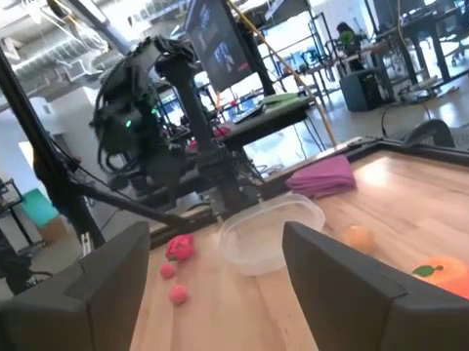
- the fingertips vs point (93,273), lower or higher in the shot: higher
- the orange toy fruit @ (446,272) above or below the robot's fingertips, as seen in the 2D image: below
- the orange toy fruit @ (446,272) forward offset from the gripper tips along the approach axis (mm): 137
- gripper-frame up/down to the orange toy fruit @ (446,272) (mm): 123 down
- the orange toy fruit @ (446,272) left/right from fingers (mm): 217 right
